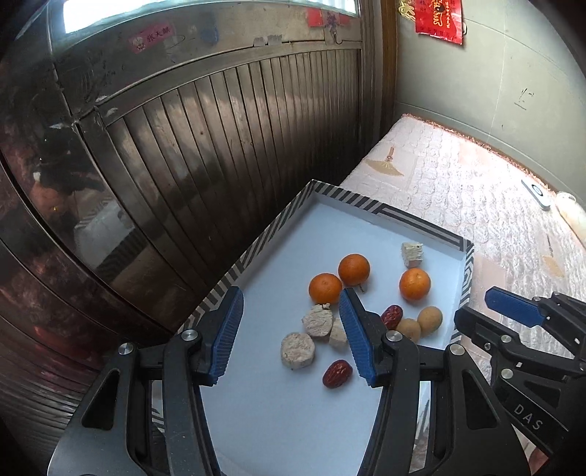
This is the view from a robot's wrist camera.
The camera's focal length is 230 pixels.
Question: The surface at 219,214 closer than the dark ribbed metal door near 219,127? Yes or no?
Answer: No.

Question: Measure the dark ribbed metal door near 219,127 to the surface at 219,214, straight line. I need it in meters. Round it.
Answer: Estimated: 0.12 meters.

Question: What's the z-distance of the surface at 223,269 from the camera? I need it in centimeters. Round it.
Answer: Depth: 36 centimeters.

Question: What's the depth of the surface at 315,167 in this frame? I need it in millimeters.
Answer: The surface at 315,167 sits about 498 millimeters away.

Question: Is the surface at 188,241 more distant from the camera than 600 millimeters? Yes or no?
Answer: No.

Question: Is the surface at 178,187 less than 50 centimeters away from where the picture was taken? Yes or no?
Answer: Yes.

